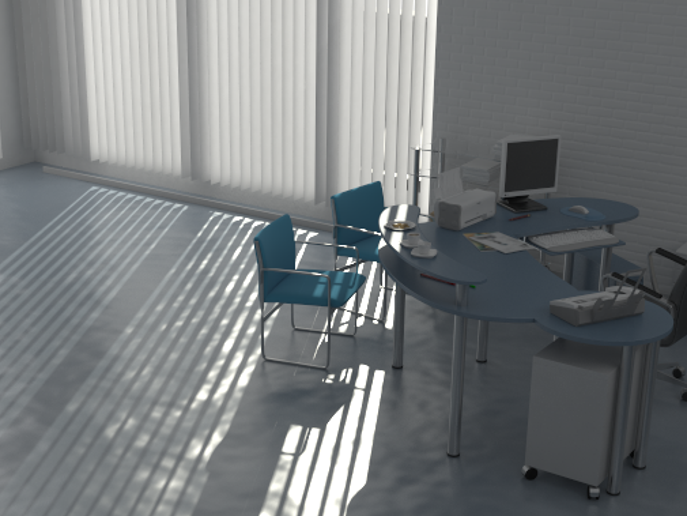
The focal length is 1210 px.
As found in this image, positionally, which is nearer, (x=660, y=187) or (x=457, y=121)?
(x=660, y=187)

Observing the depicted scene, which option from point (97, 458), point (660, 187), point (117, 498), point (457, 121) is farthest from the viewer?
point (457, 121)

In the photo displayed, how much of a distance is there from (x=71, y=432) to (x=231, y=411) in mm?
799

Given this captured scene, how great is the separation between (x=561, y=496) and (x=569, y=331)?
763 millimetres

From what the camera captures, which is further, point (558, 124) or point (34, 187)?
point (34, 187)

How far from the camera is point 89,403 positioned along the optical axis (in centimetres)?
614

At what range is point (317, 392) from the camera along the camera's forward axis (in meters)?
6.31

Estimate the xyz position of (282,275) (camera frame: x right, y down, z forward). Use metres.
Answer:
(-0.35, 0.10, 6.84)

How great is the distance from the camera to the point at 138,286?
25.7 feet

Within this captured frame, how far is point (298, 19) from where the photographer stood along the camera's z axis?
8850 mm

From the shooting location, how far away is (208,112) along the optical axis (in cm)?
961

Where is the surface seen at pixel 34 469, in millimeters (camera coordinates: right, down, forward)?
(-1410, 963, 5470)

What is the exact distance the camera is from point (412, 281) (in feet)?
18.8

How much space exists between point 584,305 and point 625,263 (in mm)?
1994

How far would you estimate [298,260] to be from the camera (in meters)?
8.38

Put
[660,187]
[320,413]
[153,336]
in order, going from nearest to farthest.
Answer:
[320,413]
[153,336]
[660,187]

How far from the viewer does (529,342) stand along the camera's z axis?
702 cm

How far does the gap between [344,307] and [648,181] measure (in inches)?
81.3

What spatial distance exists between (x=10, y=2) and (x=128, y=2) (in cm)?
138

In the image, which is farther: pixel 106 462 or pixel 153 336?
pixel 153 336

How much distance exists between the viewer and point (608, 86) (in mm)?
7603

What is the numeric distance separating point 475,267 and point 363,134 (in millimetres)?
3023

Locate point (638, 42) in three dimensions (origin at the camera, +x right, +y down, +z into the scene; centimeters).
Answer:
(180, -131, 743)
